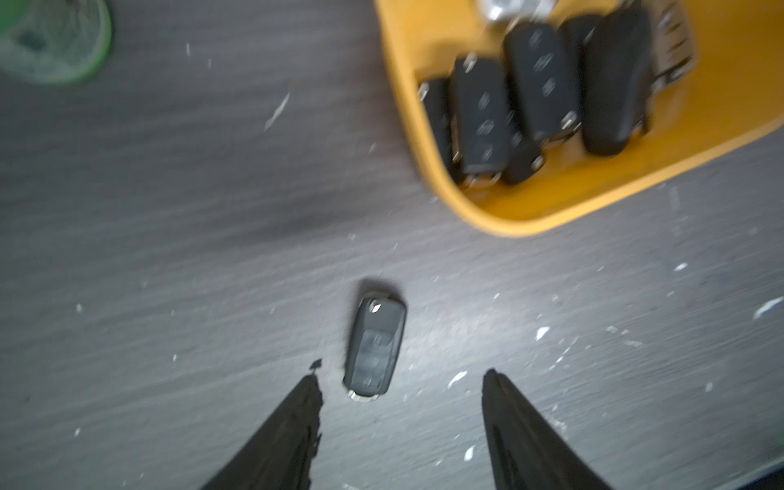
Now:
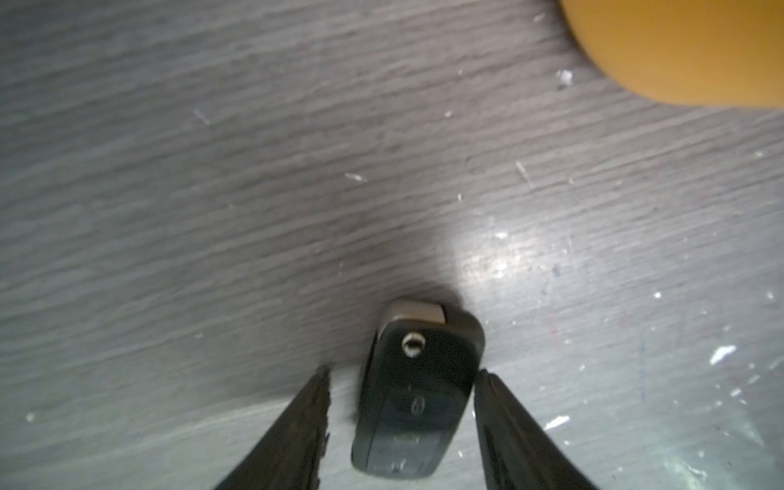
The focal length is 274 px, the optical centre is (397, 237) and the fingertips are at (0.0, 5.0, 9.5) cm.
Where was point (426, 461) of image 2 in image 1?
[381, 379]
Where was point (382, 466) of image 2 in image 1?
[358, 383]
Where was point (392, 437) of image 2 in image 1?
[365, 360]
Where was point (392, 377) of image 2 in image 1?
[365, 324]
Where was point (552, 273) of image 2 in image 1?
[440, 282]
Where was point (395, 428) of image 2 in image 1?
[366, 354]
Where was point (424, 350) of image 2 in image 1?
[380, 309]
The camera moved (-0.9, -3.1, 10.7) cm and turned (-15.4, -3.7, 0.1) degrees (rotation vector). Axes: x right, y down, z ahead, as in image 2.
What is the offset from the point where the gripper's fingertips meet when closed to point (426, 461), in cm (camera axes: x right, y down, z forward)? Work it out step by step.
Same point in image 1: (381, 379)
Lens distortion: small
Without the rotation = (381, 379) rotated by (15.4, 3.7, -0.1) degrees = (400, 295)
Disparity in y = 295 - 461 = -166 px
Pixels from centre = 295 - 237 = 58 px
Depth = (focal length * move down - pixels from centre * move ahead) / disparity = (274 * (-3.1) - 58 * 10.7) / (-166) = (-849.4 - 620.6) / (-166) = -1470 / (-166) = 8.9 cm
Right of the camera ~ 0.9 cm
Down from the camera ~ 6.8 cm
Offset = (right, down, depth) - fingertips = (0.9, 6.8, 8.9) - (0.0, 5.0, 9.5) = (0.9, 1.8, -0.6) cm
Is that point where the fingertips would close? maybe
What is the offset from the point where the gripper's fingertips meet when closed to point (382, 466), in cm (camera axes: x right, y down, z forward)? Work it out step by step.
Same point in image 1: (358, 383)
Lens distortion: small
Without the rotation = (358, 383) rotated by (15.4, 3.7, -0.1) degrees = (379, 298)
Disparity in y = 298 - 466 = -168 px
Pixels from centre = 298 - 237 = 61 px
Depth = (focal length * move down - pixels from centre * move ahead) / disparity = (274 * (-3.1) - 61 * 10.7) / (-168) = (-849.4 - 652.7) / (-168) = -1502.1 / (-168) = 8.9 cm
Right of the camera ~ -0.5 cm
Down from the camera ~ 7.0 cm
Offset = (right, down, depth) - fingertips = (-0.5, 7.0, 8.9) - (0.0, 5.0, 9.5) = (-0.5, 2.0, -0.6) cm
Is that point where the fingertips would close? maybe
